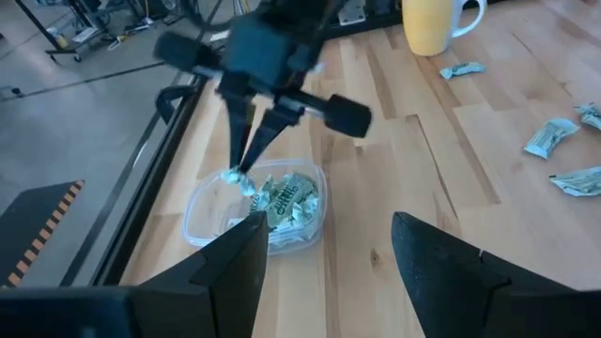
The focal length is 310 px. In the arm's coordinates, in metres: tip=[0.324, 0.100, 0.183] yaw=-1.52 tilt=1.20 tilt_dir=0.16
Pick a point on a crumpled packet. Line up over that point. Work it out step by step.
Crumpled packet: pixel (235, 178)
Where the gripper would land: below the picture
Error right in the picture ≈ -0.096 m
Error up in the picture ≈ 0.131 m
Picture right, in the arm's axes = (cos(yaw), sin(yaw)) = (cos(-1.52), sin(-1.52)) = (0.051, -0.999)
Picture up, in the arm's axes = (-sin(yaw), cos(yaw)) = (0.999, 0.051)
Move = error right × picture right + error up × picture up = -0.096 × (0.051, -0.999) + 0.131 × (0.999, 0.051) = (0.126, 0.103) m
Goal = tip + move = (0.324, 0.100) + (0.126, 0.103) = (0.450, 0.203) m
Distance to move = √(0.126² + 0.103²) = 0.163 m
Already lined up (within 0.02 m)? 0.163 ≥ 0.02, so no
